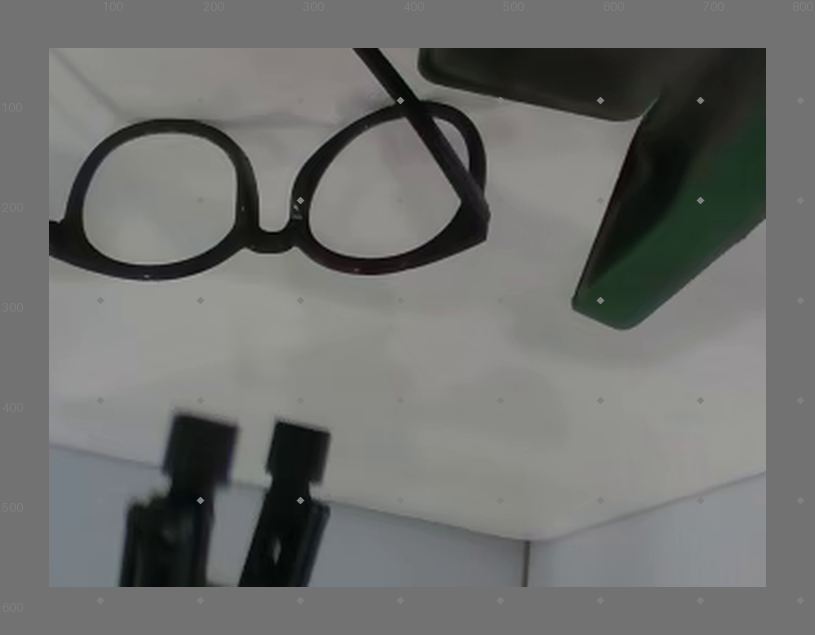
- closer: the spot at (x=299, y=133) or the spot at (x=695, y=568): The spot at (x=299, y=133).
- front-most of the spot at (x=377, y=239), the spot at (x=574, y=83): The spot at (x=574, y=83).
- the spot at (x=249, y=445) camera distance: 30.1 inches.
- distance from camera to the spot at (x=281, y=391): 26.2 inches.
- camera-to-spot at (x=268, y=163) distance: 17.4 inches.
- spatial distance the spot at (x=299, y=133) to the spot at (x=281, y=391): 10.5 inches.
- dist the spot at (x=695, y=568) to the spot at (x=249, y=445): 10.1 inches.
